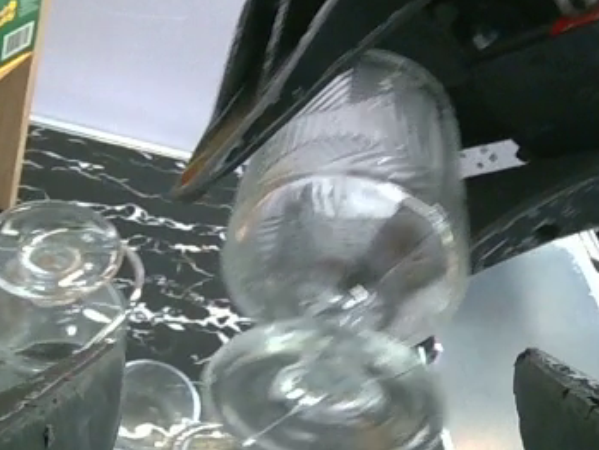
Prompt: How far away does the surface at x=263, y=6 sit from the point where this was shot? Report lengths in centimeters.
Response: It's roughly 23.0 cm from the lens.

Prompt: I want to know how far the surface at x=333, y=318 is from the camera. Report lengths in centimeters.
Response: I'd say 16.7 cm.

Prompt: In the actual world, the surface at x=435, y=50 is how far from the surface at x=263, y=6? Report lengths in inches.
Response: 2.4 in

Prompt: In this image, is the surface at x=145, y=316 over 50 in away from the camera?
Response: no

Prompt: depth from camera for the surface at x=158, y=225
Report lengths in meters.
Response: Roughly 0.793 m.

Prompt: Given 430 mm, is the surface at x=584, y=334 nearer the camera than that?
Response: no

